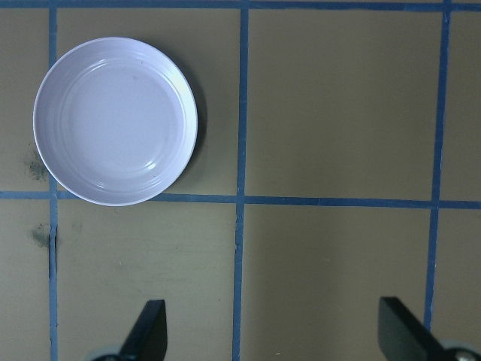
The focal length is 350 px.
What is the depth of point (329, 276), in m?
0.436
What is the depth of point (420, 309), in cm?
43.4
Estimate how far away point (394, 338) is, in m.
0.130
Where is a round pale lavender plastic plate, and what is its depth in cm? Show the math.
Pixel: (116, 113)
Opposite edges: (115, 37), (115, 204)
Size in the image = 204 - 37 = 167 px
True size ~ 19.7 cm
Depth = focal length * true size / size in the image = 350 * 19.7 / 167 = 41.3 cm
